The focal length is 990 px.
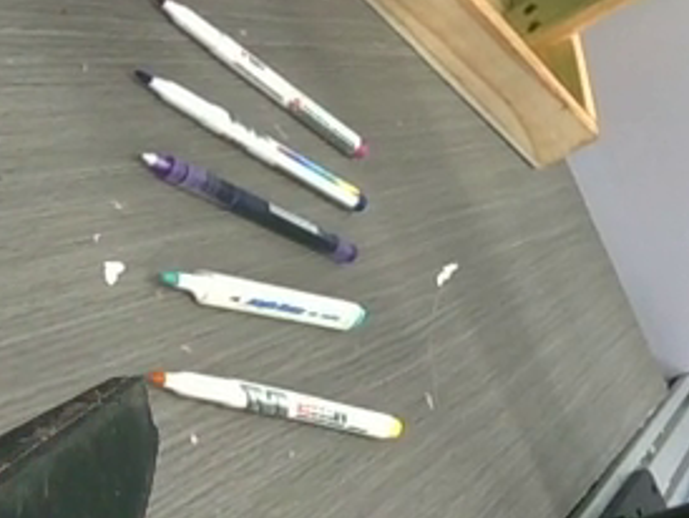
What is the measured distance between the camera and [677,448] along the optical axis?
2.393 feet

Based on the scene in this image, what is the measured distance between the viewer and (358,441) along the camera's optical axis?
414 mm

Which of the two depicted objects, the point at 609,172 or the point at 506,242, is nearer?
the point at 506,242

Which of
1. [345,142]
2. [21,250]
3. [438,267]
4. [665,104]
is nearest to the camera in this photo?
[21,250]

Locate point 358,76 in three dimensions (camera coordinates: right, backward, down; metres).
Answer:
(0.009, -0.547, -0.100)

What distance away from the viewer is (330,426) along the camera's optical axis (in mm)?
398

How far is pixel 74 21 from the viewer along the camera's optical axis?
381mm

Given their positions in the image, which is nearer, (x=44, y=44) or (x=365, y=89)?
(x=44, y=44)

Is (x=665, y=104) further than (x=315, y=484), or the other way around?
(x=665, y=104)

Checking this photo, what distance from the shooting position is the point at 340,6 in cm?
56.4

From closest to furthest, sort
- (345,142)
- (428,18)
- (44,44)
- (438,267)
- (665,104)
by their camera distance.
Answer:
(44,44) < (345,142) < (438,267) < (428,18) < (665,104)

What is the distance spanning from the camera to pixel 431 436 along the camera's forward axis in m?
0.461

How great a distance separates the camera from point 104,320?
0.333 meters

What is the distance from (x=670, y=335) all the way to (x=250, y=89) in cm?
51.9

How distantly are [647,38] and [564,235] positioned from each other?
0.654 ft

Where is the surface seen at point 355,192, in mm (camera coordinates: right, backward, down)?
(6, -475, -32)

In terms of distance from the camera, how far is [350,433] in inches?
16.23

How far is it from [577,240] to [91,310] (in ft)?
1.557

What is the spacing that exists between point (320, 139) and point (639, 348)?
15.06 inches

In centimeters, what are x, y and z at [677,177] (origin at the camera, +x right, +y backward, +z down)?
(27.9, -80.2, -6.9)

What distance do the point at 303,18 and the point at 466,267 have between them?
0.163m

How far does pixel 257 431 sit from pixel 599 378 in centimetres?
35.8

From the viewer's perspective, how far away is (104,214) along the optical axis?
35.3 cm
